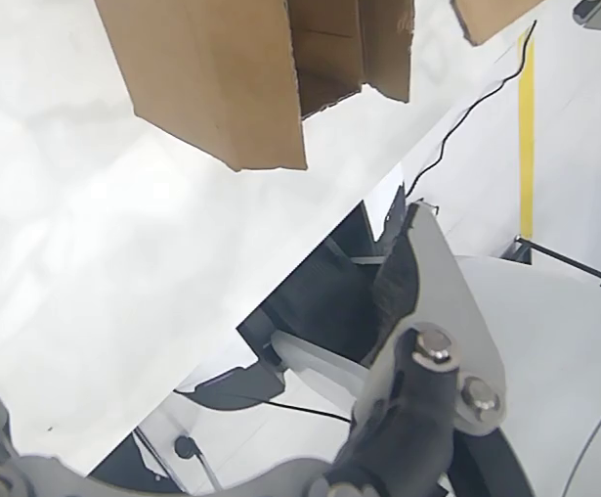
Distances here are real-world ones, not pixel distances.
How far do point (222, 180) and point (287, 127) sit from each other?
14.8 cm

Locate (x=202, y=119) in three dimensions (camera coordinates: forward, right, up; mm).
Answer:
(177, -37, 50)

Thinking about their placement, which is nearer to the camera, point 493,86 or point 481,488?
point 481,488

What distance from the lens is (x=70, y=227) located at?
0.228m

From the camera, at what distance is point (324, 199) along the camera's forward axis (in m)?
0.381

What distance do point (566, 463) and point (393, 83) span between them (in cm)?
35.2

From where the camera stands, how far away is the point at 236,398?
90.6 centimetres

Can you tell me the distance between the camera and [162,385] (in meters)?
0.349

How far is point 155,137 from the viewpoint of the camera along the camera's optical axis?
0.791 feet

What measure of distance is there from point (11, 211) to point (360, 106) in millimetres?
258

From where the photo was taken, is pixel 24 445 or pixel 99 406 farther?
pixel 99 406

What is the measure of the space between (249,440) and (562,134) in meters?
1.874

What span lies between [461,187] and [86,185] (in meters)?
1.831

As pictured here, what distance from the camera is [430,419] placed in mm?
84

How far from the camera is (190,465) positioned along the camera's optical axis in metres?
1.480

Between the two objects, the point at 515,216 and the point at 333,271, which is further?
the point at 515,216

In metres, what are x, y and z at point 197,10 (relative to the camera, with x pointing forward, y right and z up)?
(0.135, -0.030, 0.073)

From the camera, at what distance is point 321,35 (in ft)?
0.688

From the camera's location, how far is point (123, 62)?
0.650 ft

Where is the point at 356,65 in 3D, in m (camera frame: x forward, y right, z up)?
(0.206, 0.025, 0.079)

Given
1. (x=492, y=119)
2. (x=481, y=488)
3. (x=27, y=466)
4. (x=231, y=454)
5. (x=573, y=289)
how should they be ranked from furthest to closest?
(x=492, y=119) → (x=231, y=454) → (x=573, y=289) → (x=481, y=488) → (x=27, y=466)

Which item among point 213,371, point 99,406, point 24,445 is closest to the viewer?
point 24,445

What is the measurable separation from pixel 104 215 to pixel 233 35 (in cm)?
14.5
